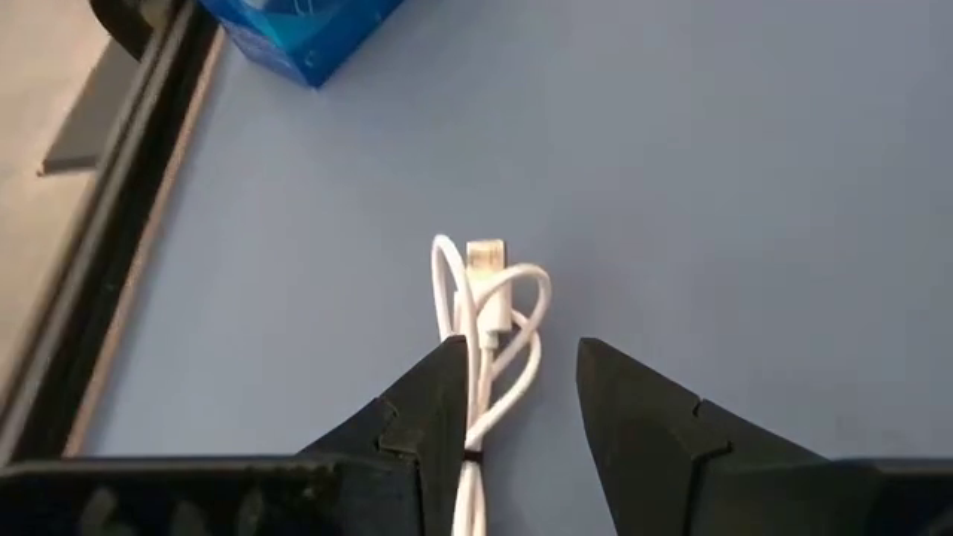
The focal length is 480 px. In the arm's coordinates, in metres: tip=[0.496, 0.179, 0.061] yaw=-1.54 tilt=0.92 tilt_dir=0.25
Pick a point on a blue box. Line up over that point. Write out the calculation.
Blue box: pixel (300, 36)
Spot straight below the gripper: (560, 418)
Gap right in the picture ~ -0.109 m
Gap up in the picture ~ 0.187 m
Picture right, in the arm's axes = (cos(yaw), sin(yaw)) = (cos(-1.54), sin(-1.54)) = (0.031, -1.000)
Picture up, in the arm's axes = (-sin(yaw), cos(yaw)) = (1.000, 0.031)
Move = gap right * picture right + gap up * picture up = -0.109 * (0.031, -1.000) + 0.187 * (1.000, 0.031) = (0.184, 0.115) m
Goal = tip + move = (0.496, 0.179) + (0.184, 0.115) = (0.680, 0.294) m
Length of the move = sqrt(0.184**2 + 0.115**2) = 0.217 m
Lined up already (within 0.02 m)? 0.217 >= 0.02, so no
